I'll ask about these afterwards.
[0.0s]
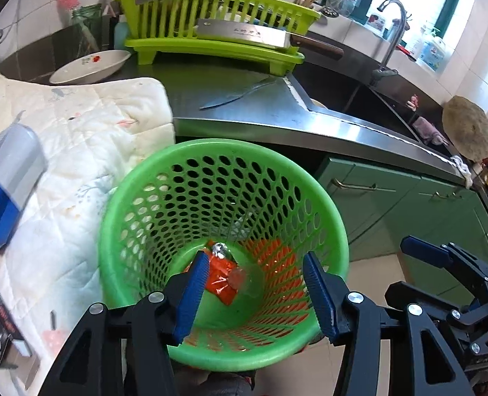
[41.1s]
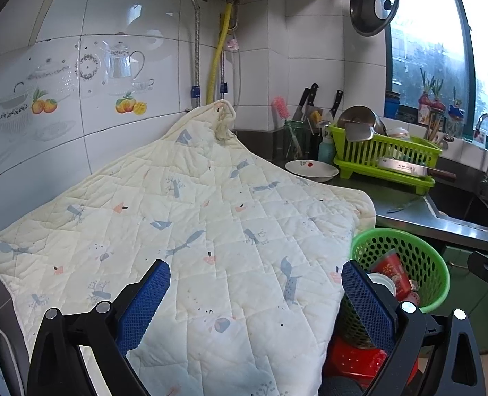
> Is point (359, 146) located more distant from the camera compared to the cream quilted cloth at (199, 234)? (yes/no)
yes
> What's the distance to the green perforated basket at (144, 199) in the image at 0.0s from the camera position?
The green perforated basket at (144, 199) in the image at 0.0s sits about 0.245 metres away.
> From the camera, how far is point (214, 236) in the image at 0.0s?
Close to 0.434 metres.
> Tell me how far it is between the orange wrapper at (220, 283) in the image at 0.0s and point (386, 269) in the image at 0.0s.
Somewhere around 1.086 metres.
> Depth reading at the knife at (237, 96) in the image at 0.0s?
About 0.317 metres.
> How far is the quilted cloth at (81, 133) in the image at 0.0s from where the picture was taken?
It's 0.185 metres away.
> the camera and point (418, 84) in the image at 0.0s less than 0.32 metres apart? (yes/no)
no
